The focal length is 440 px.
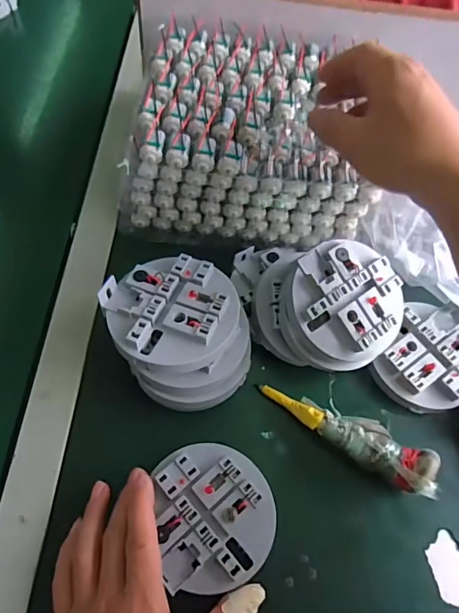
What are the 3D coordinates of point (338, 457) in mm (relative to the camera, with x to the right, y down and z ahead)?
(93, 129, 378)

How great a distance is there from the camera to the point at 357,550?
358 millimetres

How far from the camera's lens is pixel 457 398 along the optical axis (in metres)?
0.390

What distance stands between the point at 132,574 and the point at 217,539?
6.9 centimetres

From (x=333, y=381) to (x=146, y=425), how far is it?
0.190m

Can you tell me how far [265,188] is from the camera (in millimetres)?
399

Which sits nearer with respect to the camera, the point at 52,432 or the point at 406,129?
the point at 406,129

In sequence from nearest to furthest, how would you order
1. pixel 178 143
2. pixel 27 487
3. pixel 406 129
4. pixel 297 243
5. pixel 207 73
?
pixel 406 129 → pixel 27 487 → pixel 178 143 → pixel 207 73 → pixel 297 243

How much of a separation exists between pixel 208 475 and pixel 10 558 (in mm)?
158

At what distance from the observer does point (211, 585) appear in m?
0.310

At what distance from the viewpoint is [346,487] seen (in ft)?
1.226

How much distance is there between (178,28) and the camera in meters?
0.445

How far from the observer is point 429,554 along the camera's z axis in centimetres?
35.1

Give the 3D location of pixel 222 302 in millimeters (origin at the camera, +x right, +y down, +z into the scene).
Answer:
(-6, -3, 341)

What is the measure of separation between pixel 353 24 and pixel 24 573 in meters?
0.571

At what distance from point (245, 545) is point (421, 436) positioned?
0.591 ft

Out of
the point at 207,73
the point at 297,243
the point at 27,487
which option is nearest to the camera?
the point at 27,487

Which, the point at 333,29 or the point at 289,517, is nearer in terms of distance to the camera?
the point at 289,517

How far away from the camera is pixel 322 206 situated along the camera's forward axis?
419 mm

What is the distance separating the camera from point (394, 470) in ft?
1.139

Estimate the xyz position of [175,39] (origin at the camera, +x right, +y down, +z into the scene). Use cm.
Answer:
(-5.3, -26.1, 43.6)

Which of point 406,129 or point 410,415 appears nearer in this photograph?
point 406,129

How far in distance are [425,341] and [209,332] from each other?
0.699 ft
